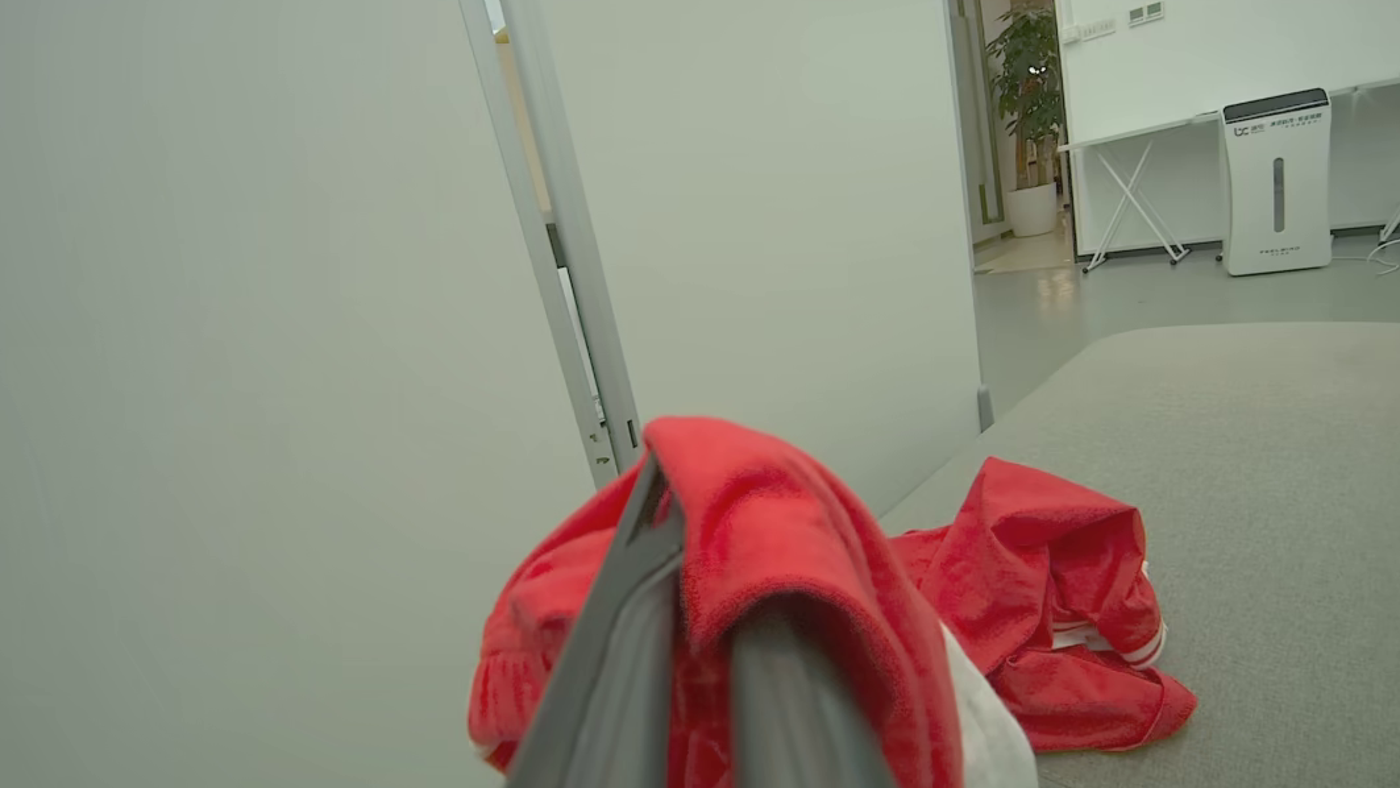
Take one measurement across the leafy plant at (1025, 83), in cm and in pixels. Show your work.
Physical size: about 116.5 cm
Opposite edges: (1020, 6), (1032, 184)
Apparent size = sqrt((1032 - 1020)^2 + (184 - 6)^2) = 178 px
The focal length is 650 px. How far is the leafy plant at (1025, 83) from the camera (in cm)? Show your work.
Depth = focal length * physical size / apparent size = 650 * 116.5 / 178 = 425.4 cm
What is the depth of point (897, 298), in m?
1.168
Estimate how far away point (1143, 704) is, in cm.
37.8
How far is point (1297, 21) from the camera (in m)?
2.622
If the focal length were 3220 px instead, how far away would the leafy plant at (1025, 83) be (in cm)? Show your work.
Depth = focal length * physical size / apparent size = 3220 * 116.5 / 178 = 2107.5 cm
